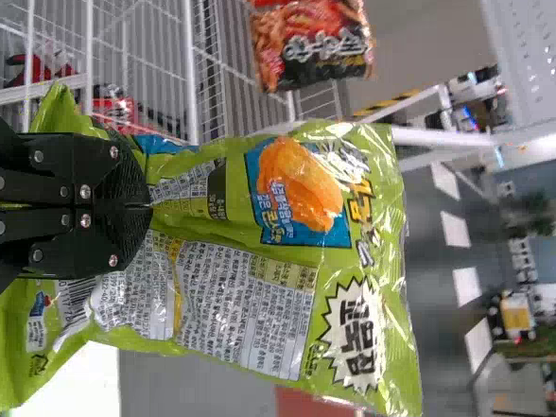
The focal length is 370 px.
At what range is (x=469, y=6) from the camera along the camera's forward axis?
1601mm

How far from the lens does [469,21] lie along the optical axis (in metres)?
1.685

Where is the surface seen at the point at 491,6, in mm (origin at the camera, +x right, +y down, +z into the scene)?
(301, -287, 520)

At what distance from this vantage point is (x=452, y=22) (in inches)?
66.53

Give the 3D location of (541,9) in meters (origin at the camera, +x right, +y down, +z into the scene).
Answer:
(0.345, -0.261, 0.484)

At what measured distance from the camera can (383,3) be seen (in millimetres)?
1655

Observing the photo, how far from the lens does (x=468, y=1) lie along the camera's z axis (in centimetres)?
158.0

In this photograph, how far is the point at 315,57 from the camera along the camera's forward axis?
24.19 inches

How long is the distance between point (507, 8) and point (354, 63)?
221mm

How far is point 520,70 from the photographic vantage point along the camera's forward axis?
1.606 feet

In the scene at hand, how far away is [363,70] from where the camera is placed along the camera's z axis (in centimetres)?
62.4

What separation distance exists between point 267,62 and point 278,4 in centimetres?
14.6
